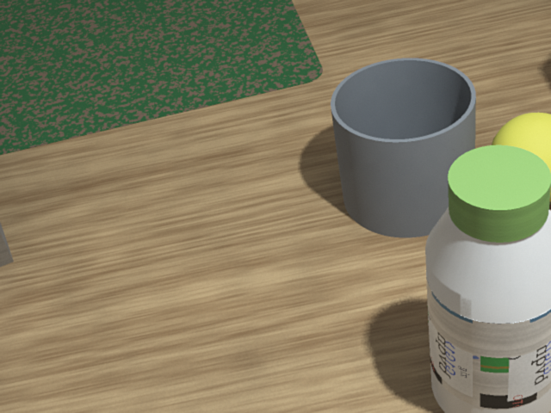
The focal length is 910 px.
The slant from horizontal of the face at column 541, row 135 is 23°.
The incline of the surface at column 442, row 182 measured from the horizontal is 89°.
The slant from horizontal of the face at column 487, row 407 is 89°.
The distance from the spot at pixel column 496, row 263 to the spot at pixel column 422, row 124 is 166 mm.
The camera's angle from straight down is 49°.
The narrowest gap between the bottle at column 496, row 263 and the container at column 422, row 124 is 59 mm.
